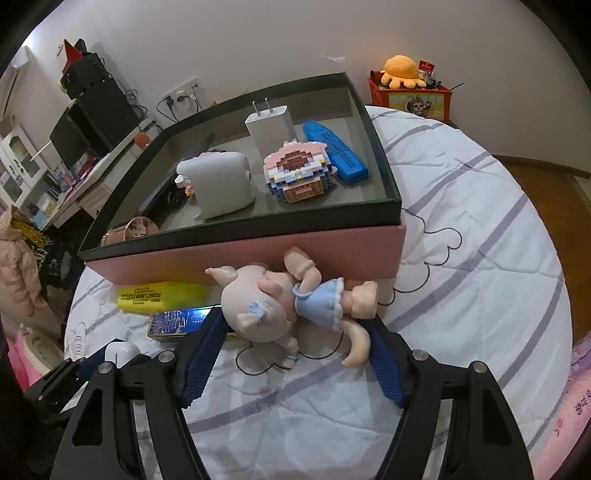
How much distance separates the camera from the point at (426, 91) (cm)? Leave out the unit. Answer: 59.8
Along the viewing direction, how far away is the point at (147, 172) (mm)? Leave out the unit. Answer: 257
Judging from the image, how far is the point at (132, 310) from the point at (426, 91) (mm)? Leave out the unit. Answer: 1041
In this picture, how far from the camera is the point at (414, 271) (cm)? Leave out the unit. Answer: 11.9
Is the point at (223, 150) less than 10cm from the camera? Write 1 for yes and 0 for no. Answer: 0
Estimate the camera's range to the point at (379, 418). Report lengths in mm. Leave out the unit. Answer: 83
